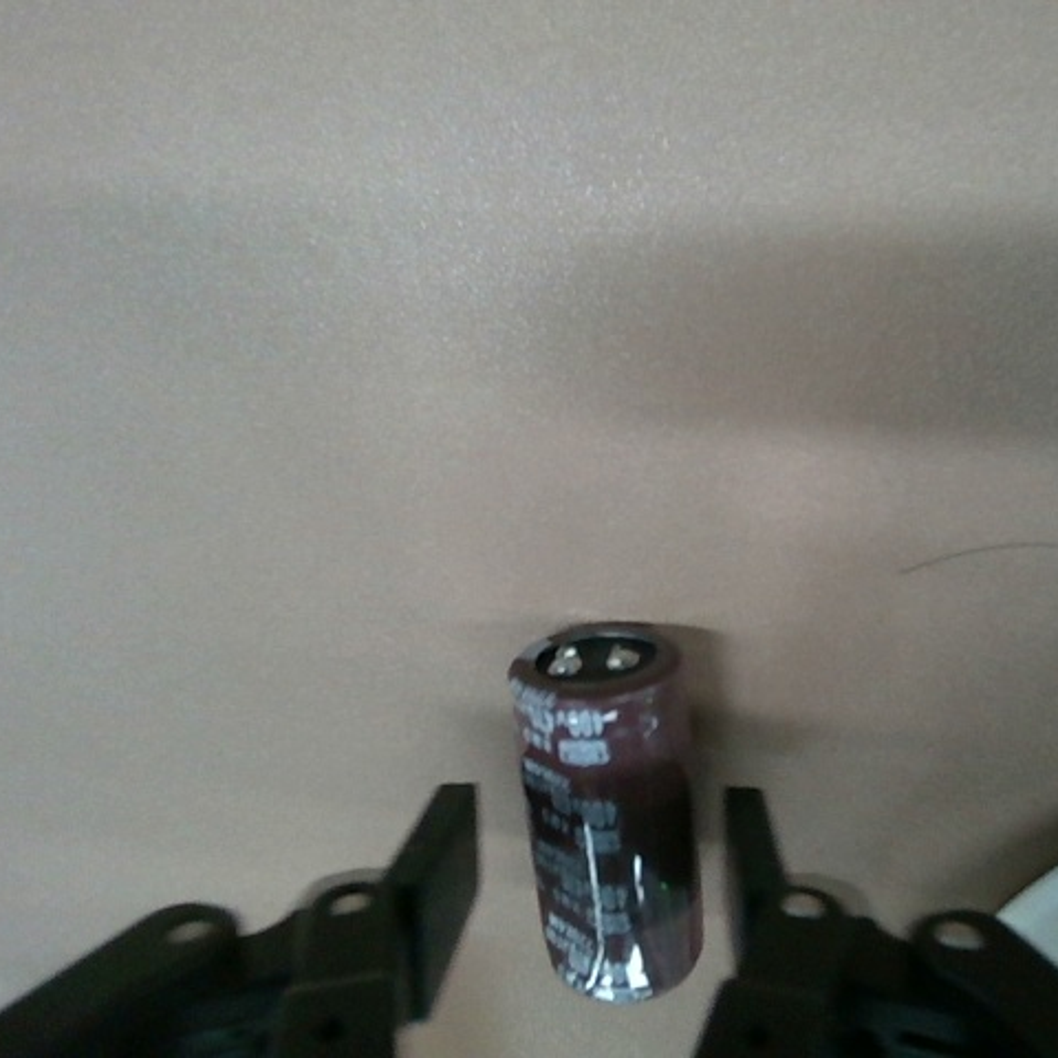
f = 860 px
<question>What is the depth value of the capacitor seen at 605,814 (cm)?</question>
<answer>14.0 centimetres</answer>
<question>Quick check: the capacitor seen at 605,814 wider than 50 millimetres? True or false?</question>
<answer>False</answer>
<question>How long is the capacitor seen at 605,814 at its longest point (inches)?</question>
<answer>2.6 inches</answer>
